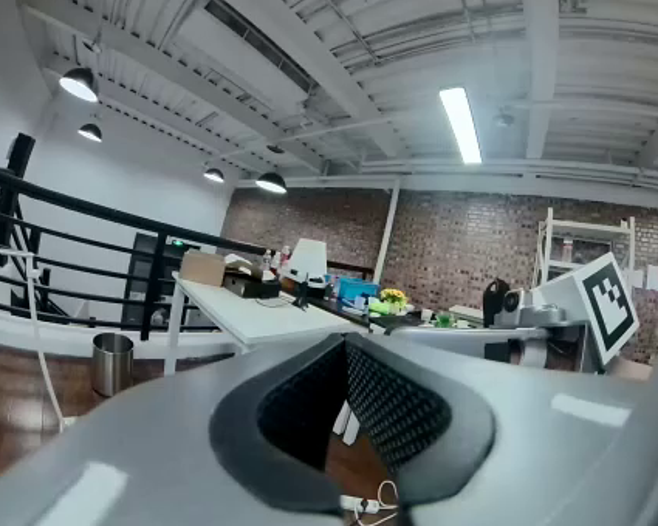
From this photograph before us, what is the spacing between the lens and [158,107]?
3457 millimetres

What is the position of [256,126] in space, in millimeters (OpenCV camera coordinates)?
(-1223, -2204, 3325)

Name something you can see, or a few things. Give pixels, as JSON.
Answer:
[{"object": "trash can", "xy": [112, 361]}, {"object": "dustpan handle", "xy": [36, 311]}]

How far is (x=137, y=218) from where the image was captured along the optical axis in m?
1.318

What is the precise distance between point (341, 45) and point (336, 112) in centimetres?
117.6

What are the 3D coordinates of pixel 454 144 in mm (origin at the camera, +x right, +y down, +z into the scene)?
(1841, -1678, 2855)

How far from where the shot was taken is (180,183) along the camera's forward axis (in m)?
5.623

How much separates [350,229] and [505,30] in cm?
360.1

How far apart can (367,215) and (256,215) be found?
11.173ft

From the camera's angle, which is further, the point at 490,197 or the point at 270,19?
the point at 490,197

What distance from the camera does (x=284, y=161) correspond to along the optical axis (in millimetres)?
5387

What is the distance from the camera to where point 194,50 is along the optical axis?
171.3cm

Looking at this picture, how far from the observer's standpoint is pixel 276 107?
8.333 feet

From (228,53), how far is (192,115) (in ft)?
9.545

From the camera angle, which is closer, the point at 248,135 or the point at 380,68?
the point at 380,68

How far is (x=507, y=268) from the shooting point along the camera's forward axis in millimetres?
2626

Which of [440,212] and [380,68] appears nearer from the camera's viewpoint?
[380,68]

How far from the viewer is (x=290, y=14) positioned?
4.266 ft
